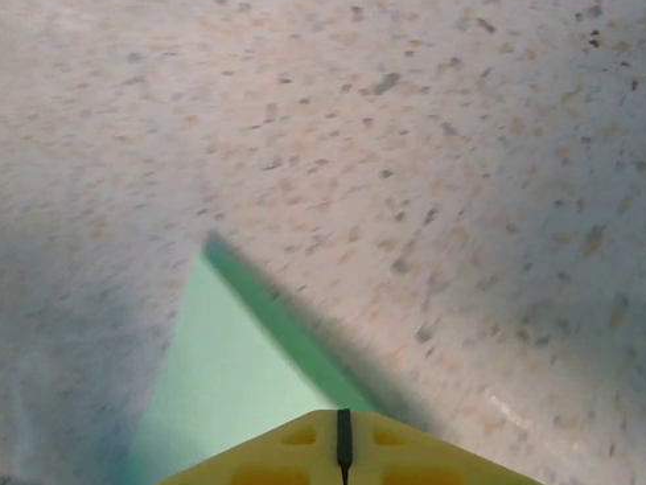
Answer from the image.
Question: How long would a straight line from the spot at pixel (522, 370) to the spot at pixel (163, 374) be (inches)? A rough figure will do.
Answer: 5 inches

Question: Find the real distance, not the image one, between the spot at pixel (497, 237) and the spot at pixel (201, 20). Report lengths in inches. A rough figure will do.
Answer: 5 inches

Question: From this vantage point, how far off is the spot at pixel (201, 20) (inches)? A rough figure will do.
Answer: 7 inches

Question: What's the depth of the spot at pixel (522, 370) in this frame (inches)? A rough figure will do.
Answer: 4 inches

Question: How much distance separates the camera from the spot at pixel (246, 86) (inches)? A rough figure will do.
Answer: 6 inches

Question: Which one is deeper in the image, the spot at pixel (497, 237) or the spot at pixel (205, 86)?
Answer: The spot at pixel (205, 86)

